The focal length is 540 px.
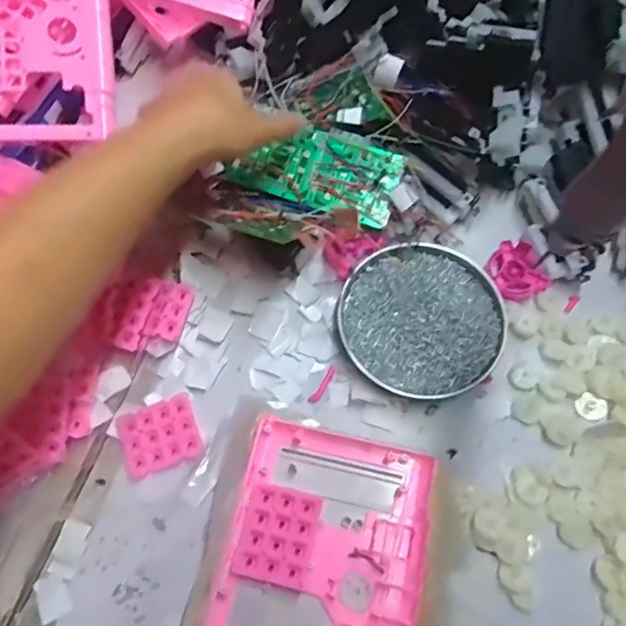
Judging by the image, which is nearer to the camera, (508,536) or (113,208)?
(113,208)

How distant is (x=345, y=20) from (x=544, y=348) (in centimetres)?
35.2

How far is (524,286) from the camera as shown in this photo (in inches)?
18.57

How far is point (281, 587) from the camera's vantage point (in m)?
0.36

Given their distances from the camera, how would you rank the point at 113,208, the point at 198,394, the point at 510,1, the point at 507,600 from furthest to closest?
the point at 510,1
the point at 198,394
the point at 507,600
the point at 113,208

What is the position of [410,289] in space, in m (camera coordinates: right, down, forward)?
(0.083, -0.020, 0.457)

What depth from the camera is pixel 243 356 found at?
0.46 m

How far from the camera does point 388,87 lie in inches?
18.99

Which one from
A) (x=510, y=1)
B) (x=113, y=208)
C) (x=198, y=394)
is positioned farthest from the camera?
(x=510, y=1)

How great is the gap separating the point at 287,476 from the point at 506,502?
0.17 m

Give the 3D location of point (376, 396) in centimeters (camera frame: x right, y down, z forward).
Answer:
(5.2, 6.9, 44.3)

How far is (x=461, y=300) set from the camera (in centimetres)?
45.1

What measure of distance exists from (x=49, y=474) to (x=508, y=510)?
345mm

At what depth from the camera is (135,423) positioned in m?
0.43

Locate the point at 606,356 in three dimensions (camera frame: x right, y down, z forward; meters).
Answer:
(0.246, 0.037, 0.454)

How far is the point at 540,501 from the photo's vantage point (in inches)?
16.10

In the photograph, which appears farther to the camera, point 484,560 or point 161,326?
point 161,326

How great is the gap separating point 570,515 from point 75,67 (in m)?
0.56

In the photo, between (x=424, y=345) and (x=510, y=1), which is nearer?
(x=424, y=345)

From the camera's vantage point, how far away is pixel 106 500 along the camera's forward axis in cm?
41.5

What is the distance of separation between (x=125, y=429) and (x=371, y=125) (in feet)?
1.09

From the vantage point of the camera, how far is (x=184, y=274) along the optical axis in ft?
1.58
